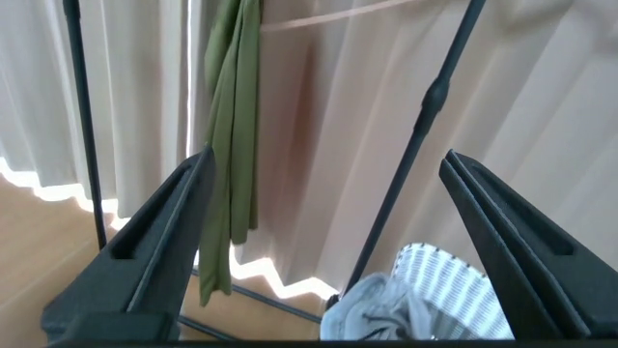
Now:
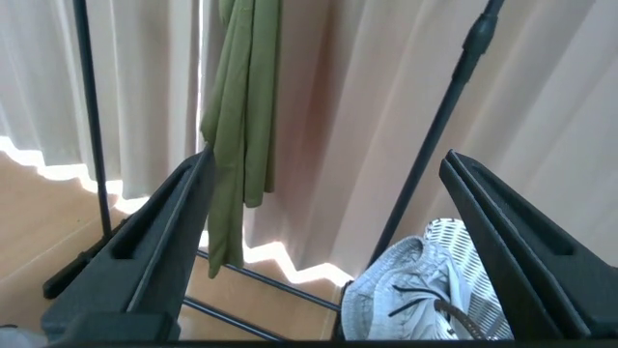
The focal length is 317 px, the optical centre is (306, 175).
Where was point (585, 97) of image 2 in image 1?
[539, 135]
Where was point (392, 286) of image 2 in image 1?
[362, 315]
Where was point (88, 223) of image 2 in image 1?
[85, 244]
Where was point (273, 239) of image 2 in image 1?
[262, 255]
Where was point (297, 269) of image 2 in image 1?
[285, 284]
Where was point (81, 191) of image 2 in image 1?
[78, 211]
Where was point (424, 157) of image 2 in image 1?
[393, 194]
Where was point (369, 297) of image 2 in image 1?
[343, 323]
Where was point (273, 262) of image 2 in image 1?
[262, 278]
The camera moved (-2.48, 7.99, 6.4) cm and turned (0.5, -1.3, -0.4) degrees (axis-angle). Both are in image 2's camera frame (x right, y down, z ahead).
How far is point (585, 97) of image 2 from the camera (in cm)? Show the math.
Same point in image 1: (539, 135)
Lens distortion: small
Without the rotation = (539, 135) rotated by (-0.5, 1.3, 0.4) degrees = (550, 139)
Shift in y = 139 - 97 = 42 px
Pixels from centre = 139 - 175 = -36 px
Depth = (focal length × move down - pixels from centre × move ahead) / shift = (317 × 7.99 - (-36) × 6.4) / 42 = (2532.83 - (-230.4)) / 42 = 2763.23 / 42 = 65.8 cm
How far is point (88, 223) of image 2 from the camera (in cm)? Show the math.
Same point in image 1: (85, 244)
Lens distortion: small
Without the rotation = (85, 244) rotated by (-0.5, 1.3, 0.4) degrees = (95, 244)
Shift in y = 244 - 223 = 21 px
Pixels from centre = 244 - 175 = 69 px
Depth = (focal length × move down - pixels from centre × move ahead) / shift = (317 × 7.99 - 69 × 6.4) / 21 = (2532.83 - 441.6) / 21 = 2091.23 / 21 = 99.6 cm
